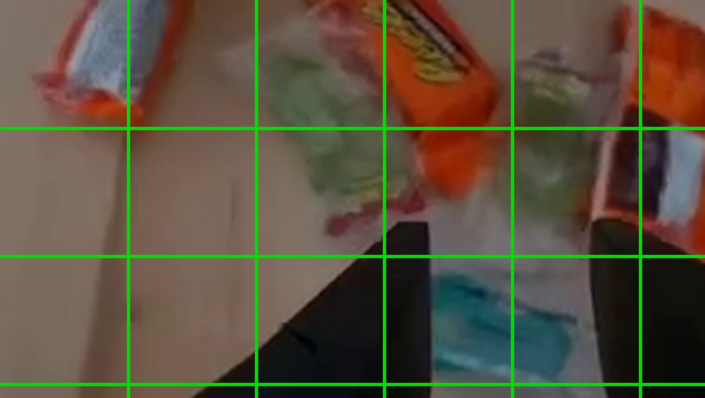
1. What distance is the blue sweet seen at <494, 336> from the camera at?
21.4 cm
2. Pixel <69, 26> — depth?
22.7 cm
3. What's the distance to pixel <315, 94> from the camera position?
21.7 cm
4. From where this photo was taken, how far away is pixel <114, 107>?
20.6 cm
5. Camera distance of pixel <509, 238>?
22.4 cm
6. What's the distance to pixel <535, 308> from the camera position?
22.0 cm
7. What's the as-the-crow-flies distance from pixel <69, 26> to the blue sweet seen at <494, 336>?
14.2 cm
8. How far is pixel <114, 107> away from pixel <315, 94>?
5.1 cm
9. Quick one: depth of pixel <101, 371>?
21.2 cm
